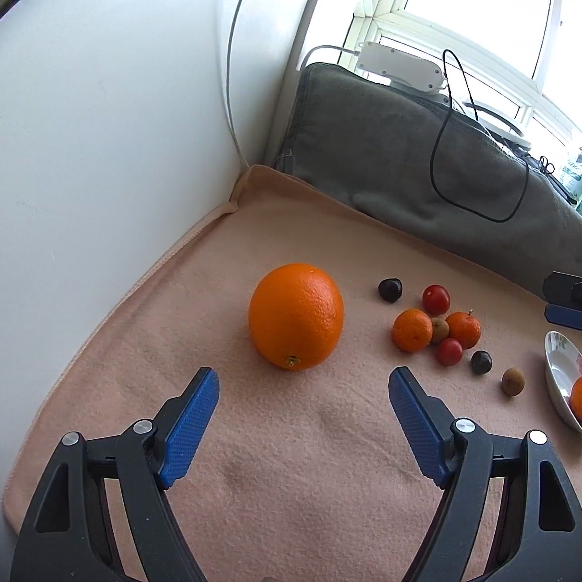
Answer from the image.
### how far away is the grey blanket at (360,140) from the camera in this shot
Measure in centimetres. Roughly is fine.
32 centimetres.

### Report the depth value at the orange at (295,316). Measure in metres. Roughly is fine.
0.16 metres.

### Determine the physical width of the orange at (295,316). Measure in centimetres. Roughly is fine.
6 centimetres.

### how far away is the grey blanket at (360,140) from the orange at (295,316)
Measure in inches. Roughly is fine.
11 inches.

